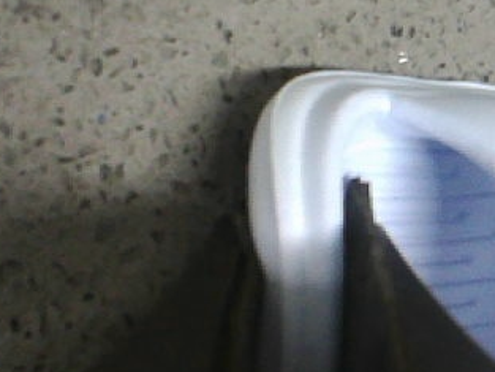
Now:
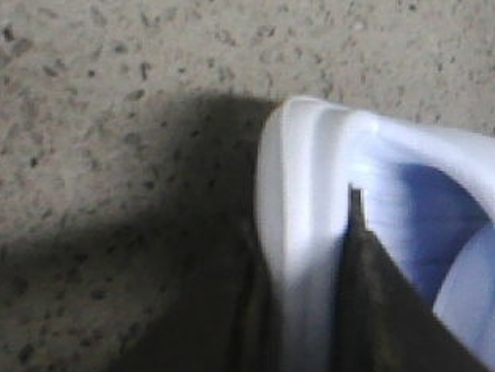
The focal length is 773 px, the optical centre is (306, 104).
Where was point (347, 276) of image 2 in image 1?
on the gripper
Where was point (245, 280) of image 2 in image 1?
on the gripper
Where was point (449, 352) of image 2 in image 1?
on the gripper
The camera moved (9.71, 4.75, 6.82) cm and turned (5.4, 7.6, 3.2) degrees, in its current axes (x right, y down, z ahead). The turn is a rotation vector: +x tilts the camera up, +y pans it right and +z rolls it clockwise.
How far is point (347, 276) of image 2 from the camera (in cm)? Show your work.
In image 1: it moves with the camera, so can't triangulate
Depth by eye ≈ 11.0 cm
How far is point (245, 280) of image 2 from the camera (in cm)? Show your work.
In image 1: it moves with the camera, so can't triangulate
Depth by eye ≈ 10.2 cm
